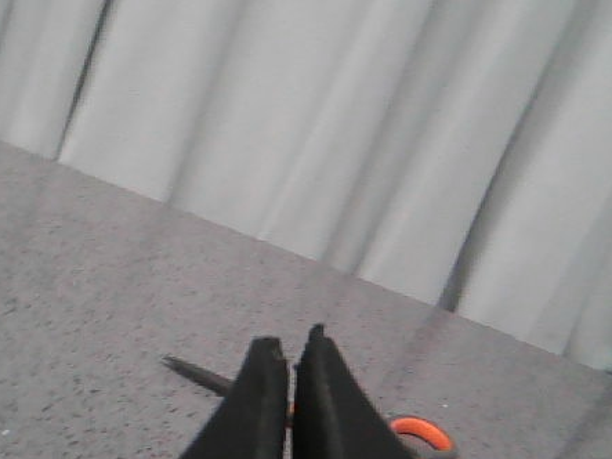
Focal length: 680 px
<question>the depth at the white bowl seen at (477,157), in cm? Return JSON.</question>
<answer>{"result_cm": null}</answer>
<question>At which pixel can you see the scissors, and how far away, in cm? Return JSON.</question>
<answer>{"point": [440, 458], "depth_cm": 41.2}</answer>
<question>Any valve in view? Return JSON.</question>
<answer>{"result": false}</answer>
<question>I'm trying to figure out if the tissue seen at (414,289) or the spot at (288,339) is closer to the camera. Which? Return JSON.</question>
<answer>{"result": null}</answer>
<question>What distance separates the spot at (377,90) from the camera, in cm? Return JSON.</question>
<answer>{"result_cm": 60.3}</answer>
